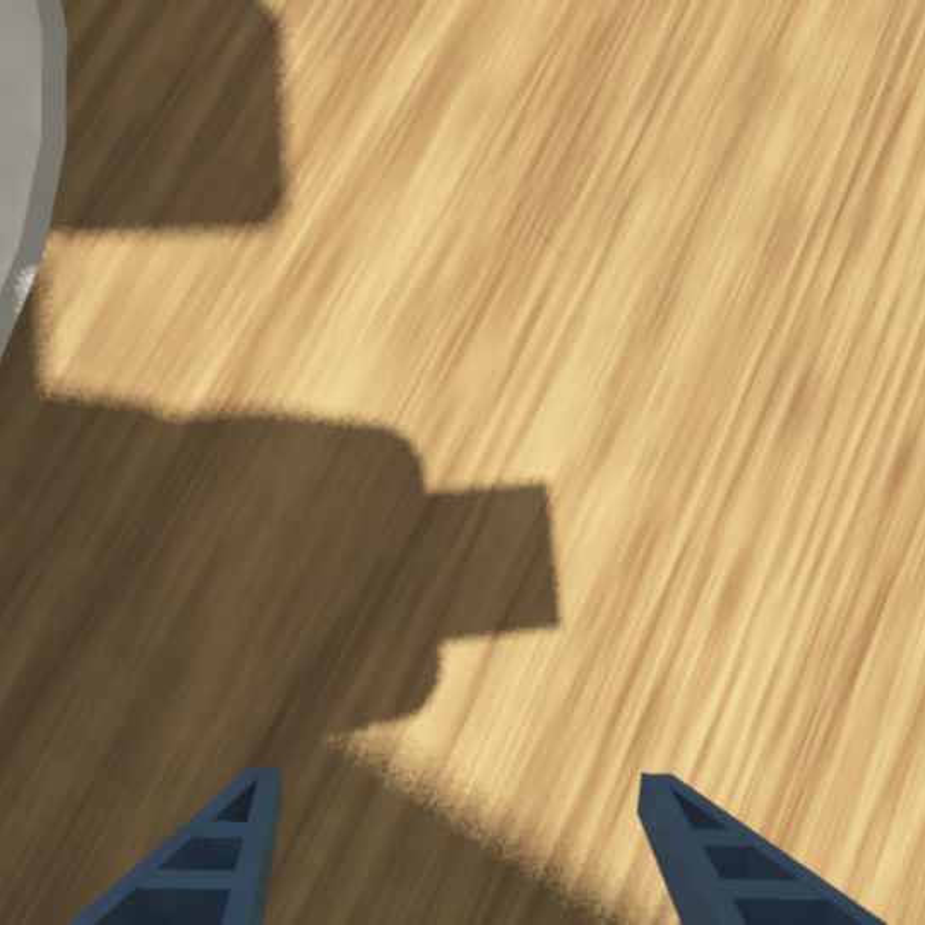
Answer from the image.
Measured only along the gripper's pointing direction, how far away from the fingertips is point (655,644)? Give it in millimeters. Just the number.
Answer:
63
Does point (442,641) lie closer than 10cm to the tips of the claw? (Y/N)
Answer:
Y
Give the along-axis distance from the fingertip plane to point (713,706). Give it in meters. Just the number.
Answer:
0.06
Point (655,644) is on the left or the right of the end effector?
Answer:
right
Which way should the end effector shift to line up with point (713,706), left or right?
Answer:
right
